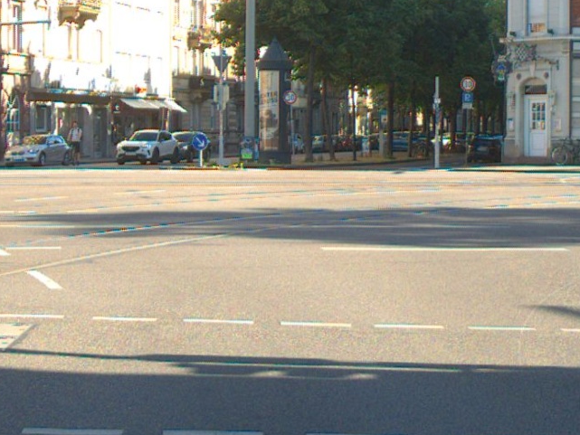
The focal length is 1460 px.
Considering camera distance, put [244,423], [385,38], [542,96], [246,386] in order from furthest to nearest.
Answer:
1. [385,38]
2. [542,96]
3. [246,386]
4. [244,423]

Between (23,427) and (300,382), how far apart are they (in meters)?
1.84

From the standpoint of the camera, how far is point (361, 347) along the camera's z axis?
9690mm

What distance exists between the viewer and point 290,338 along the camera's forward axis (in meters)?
10.00

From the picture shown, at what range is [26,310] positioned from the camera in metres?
11.0

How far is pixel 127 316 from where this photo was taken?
10.9 m

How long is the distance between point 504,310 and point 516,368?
268 centimetres

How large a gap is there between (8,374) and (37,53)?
2759 inches

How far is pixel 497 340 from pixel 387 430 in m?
3.07

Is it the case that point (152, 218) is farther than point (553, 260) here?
Yes

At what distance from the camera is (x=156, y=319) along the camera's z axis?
10.8 meters

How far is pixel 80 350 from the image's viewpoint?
924 cm

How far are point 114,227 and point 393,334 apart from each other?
31.6ft

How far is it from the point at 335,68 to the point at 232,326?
66434 mm

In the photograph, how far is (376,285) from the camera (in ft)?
43.9

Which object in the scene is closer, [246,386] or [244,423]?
[244,423]

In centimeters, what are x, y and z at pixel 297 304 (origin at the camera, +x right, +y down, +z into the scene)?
(6, 66, 1180)

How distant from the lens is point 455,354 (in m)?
9.55

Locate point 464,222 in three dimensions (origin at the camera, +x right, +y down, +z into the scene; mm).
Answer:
(2472, 64, 20820)

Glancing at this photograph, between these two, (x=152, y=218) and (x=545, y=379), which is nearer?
(x=545, y=379)

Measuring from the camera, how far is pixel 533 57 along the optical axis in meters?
59.0

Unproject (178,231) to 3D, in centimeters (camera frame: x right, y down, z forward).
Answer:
(-143, 18, 1880)

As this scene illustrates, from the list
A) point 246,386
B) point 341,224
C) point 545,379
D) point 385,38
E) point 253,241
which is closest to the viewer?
point 246,386
